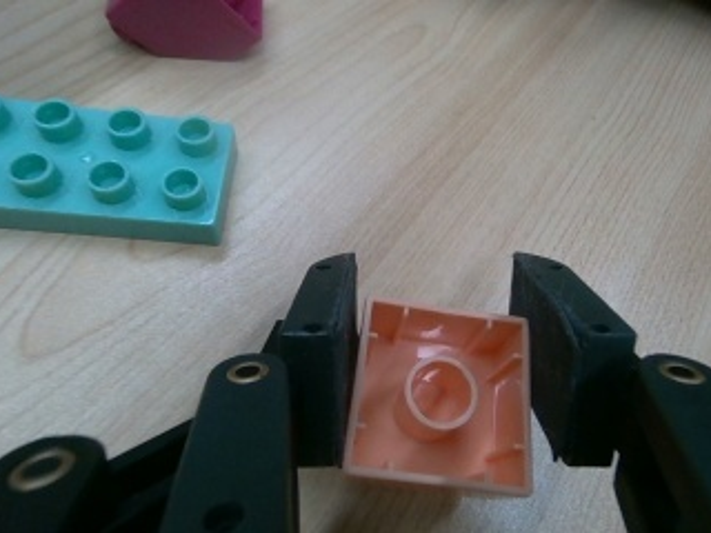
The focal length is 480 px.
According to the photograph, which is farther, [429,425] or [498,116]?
[498,116]

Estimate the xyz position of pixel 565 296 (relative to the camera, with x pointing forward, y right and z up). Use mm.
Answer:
(78, 35, -5)

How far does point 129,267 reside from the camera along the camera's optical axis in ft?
0.39

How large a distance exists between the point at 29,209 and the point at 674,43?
22.9cm

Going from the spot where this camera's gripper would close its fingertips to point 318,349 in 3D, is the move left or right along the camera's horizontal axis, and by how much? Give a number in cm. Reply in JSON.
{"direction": "left", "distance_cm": 2.3}

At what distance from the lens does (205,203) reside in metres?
0.12

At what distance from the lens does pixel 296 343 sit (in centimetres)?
7.2

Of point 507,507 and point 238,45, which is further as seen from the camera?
point 238,45

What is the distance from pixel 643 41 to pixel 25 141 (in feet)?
0.70

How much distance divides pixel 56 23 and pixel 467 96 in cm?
12.8

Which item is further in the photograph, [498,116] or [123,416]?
[498,116]

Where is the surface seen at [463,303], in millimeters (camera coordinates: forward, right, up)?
(122, 28, -9)

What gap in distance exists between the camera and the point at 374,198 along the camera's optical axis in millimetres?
134

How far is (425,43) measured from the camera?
167mm

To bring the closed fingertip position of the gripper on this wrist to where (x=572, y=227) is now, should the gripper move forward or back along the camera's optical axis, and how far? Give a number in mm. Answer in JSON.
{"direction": "forward", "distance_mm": 25}

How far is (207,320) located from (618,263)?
0.368 feet

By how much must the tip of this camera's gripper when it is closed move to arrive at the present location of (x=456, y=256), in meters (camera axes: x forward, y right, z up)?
(0.016, 0.010, 0.010)

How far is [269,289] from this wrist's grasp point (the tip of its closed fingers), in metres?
0.04

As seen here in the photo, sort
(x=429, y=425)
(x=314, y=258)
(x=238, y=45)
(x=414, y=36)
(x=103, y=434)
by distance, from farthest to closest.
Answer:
(x=414, y=36)
(x=238, y=45)
(x=314, y=258)
(x=103, y=434)
(x=429, y=425)

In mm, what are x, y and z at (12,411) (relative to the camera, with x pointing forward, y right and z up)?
(101, -69, -29)

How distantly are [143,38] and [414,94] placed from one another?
0.269 ft

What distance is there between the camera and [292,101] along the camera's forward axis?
5.79 inches

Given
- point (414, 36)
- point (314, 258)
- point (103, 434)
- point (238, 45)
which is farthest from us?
point (414, 36)

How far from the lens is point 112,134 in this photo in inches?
4.61

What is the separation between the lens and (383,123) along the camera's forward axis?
0.483 feet

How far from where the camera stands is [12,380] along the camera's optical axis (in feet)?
0.34

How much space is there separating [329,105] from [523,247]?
72mm
